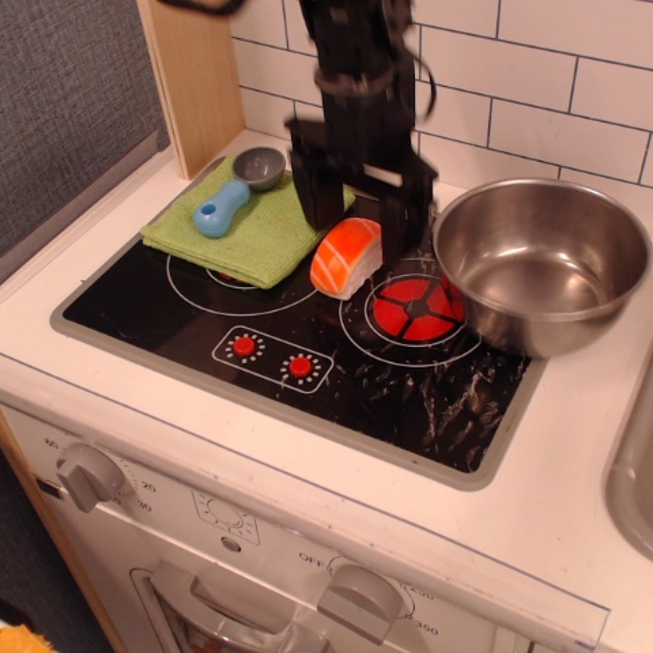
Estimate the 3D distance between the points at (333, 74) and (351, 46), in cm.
1.9
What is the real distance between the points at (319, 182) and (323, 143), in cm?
3.4
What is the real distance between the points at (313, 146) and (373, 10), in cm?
10.0
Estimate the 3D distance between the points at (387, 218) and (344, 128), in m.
0.05
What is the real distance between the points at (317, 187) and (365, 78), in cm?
9.0
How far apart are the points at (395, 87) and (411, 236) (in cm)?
8.6
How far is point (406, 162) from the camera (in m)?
0.44
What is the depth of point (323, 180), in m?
0.48
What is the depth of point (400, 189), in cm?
44.2
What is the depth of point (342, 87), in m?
0.41
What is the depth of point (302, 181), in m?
0.48
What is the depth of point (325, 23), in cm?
39.4
